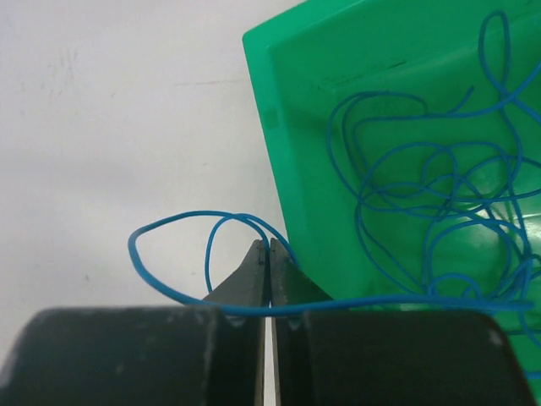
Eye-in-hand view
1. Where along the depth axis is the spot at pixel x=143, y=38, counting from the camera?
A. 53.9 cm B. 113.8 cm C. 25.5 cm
C
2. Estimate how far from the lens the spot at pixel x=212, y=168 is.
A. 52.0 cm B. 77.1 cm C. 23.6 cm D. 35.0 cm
C
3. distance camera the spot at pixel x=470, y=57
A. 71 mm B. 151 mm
B
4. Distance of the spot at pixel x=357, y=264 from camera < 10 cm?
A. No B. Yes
A
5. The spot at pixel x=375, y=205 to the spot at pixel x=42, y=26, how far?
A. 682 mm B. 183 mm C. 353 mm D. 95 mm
C
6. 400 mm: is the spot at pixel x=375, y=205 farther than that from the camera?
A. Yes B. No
B
